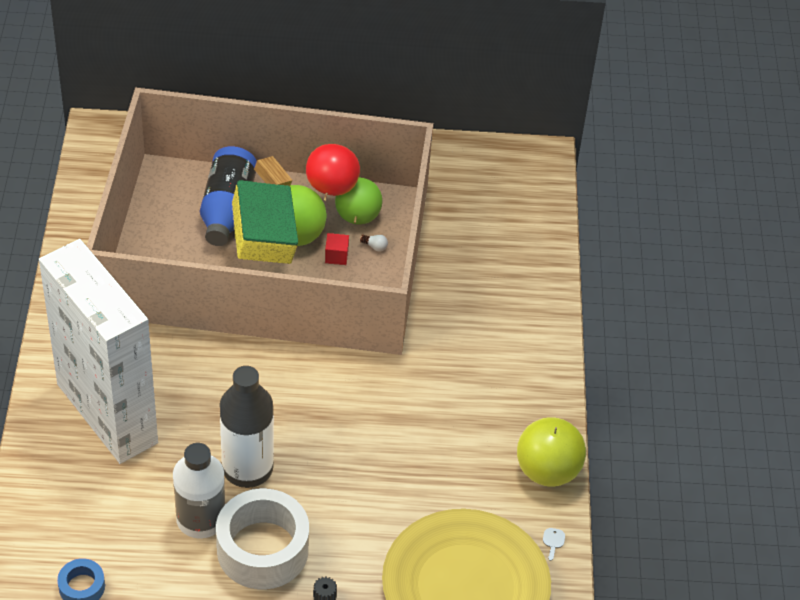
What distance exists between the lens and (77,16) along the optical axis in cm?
250.0

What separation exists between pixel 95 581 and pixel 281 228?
504mm

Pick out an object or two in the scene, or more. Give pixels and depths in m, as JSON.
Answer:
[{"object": "bottle", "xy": [198, 491], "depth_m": 2.112}]

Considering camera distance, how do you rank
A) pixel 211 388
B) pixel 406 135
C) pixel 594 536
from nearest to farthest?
pixel 211 388 → pixel 406 135 → pixel 594 536

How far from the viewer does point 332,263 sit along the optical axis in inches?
96.88

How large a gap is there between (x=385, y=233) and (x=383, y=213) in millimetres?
36

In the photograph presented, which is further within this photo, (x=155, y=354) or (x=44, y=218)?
(x=44, y=218)

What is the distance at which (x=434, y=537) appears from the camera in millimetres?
2187

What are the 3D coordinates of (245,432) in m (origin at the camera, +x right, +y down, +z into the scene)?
(-0.177, 0.152, 2.145)

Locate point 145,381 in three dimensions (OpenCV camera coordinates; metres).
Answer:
(-0.294, 0.094, 2.162)

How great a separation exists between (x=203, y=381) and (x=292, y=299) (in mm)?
152

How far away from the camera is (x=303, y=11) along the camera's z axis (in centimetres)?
248.1

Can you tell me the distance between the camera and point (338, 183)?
2424 millimetres

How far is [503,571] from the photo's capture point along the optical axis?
85.39 inches

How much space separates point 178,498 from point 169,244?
452 millimetres

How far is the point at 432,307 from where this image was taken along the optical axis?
7.963 feet

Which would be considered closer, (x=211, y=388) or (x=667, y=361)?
(x=211, y=388)

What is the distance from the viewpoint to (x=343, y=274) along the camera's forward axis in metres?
2.45
